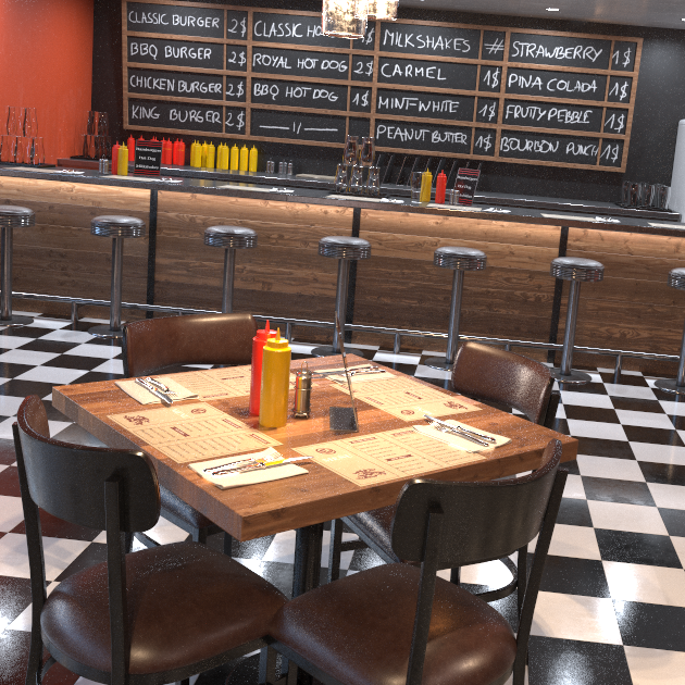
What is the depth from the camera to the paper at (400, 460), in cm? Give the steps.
Opposite edges: (296, 448), (482, 457)
Real span across the view ≈ 42.4 cm
Apparent span = √((482 - 296)² + (457 - 448)²) = 186 px
Focal length ≈ 960 px
Distance = focal length × real span / apparent span = 960 × 42.4 / 186 = 218.8 cm
